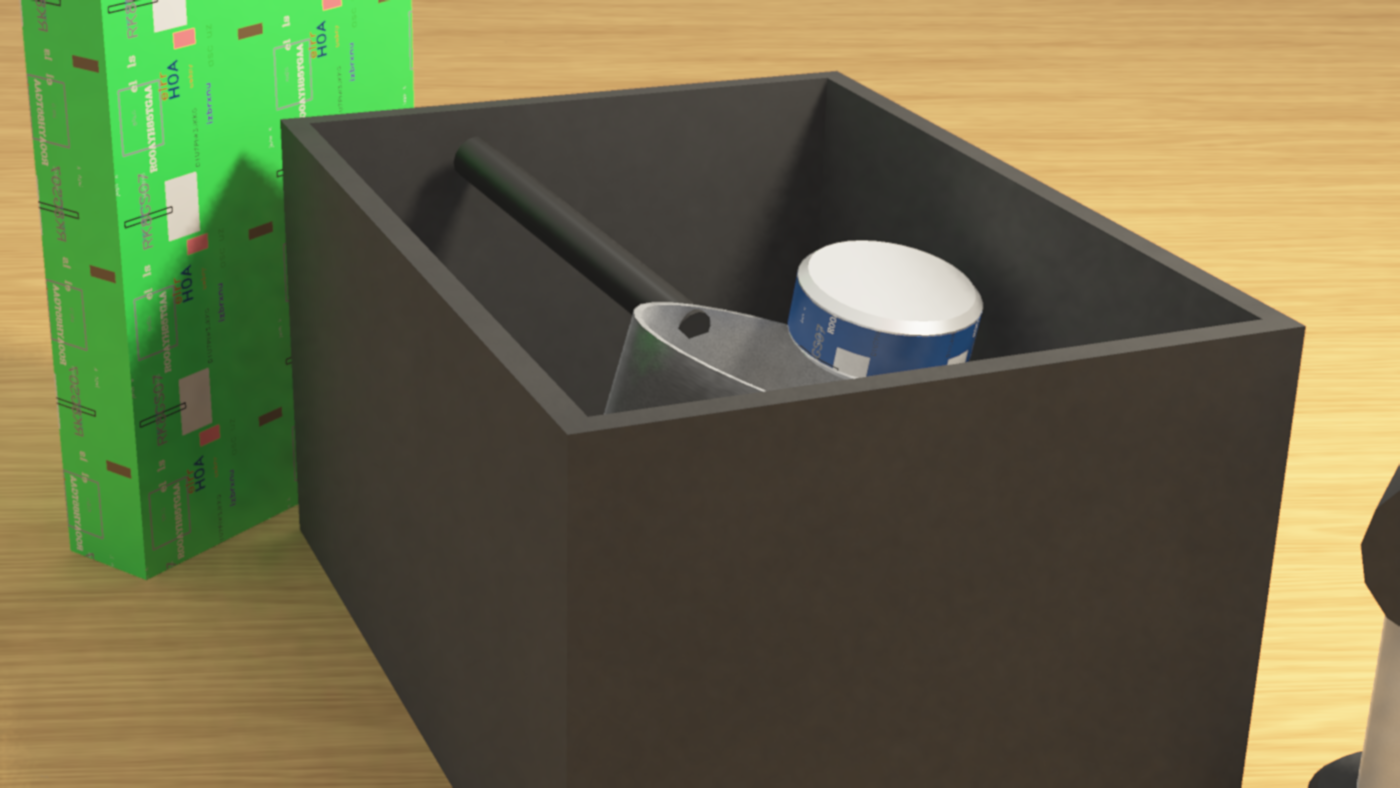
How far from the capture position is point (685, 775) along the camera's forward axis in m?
0.817

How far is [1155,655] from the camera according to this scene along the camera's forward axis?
88.9cm

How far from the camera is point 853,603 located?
819mm

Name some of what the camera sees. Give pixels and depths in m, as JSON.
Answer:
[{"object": "can", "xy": [882, 310], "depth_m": 0.989}]

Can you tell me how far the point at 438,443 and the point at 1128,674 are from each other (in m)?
0.288

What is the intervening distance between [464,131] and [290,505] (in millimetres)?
227

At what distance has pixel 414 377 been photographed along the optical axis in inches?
36.02

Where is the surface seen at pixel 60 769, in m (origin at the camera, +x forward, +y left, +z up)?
(0.951, 0.271, -0.159)

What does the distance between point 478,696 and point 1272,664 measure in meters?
0.398

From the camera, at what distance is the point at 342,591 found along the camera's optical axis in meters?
1.092

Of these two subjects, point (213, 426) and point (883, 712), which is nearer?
point (883, 712)

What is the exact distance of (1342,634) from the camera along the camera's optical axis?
3.579ft

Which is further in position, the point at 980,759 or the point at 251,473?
the point at 251,473

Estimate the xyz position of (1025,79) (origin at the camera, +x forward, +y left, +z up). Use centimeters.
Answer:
(205.3, -29.8, 28.8)

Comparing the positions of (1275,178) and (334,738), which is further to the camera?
(1275,178)

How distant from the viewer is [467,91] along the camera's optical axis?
77.37 inches

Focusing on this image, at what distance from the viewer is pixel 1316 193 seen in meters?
1.753

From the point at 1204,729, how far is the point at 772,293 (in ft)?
1.289
